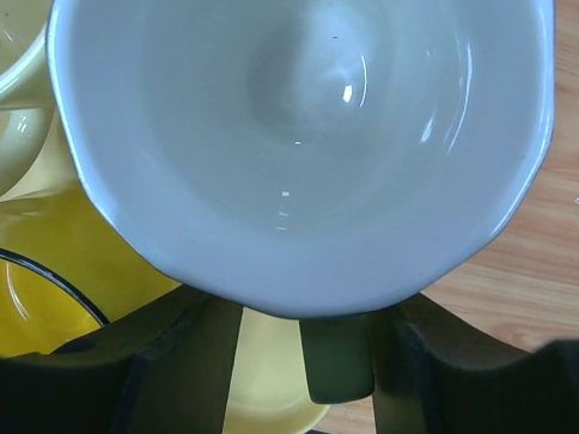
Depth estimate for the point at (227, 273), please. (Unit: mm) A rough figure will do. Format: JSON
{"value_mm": 86}
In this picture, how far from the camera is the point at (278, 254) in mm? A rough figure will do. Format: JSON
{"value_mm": 90}
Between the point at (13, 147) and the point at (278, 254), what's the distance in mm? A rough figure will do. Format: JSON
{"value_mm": 129}
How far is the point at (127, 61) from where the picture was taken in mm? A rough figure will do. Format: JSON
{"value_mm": 87}
